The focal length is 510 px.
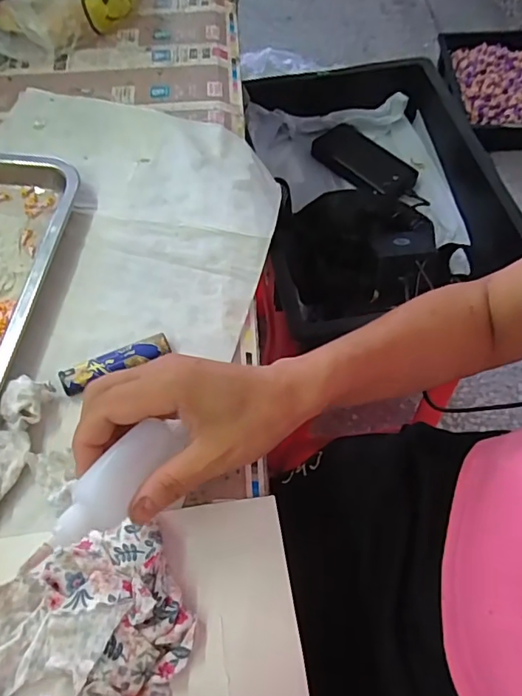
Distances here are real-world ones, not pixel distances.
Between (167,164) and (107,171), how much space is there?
2.21 inches

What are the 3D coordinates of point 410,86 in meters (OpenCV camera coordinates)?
(0.214, -0.377, 0.799)

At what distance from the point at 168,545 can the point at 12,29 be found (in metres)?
0.553

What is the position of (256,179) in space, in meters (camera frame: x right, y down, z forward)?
(-0.006, -0.150, 0.482)

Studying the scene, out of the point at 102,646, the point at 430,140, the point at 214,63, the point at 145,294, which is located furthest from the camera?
the point at 430,140

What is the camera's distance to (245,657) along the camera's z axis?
0.277m

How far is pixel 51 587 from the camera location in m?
0.275

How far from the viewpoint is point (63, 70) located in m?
0.550

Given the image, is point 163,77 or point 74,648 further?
point 163,77

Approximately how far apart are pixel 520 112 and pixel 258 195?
1297 millimetres

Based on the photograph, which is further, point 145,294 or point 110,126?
point 110,126

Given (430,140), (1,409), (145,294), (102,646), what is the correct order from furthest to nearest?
(430,140) > (145,294) > (1,409) > (102,646)

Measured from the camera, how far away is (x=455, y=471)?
1.252 ft

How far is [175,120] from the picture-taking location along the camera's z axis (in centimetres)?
51.1

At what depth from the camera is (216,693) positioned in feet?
0.866

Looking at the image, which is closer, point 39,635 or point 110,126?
point 39,635

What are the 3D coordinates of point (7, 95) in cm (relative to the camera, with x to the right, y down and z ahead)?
(-25.9, -25.3, 52.9)

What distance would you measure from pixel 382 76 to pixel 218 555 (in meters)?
0.740

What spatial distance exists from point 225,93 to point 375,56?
4.751ft

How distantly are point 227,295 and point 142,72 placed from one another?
29.8 cm

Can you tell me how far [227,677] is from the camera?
0.269 m

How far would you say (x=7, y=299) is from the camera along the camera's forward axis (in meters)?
0.395

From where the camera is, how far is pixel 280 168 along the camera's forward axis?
797 mm
